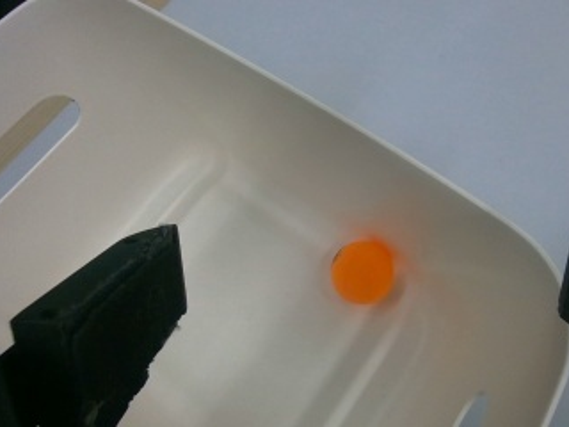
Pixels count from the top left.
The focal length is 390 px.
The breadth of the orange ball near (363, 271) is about 4.0cm.
